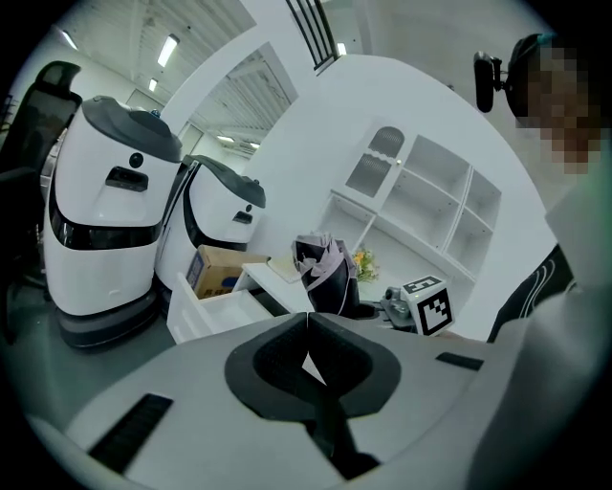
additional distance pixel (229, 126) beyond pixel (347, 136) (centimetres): 268.6
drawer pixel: (206, 302)
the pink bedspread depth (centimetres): Not in this picture
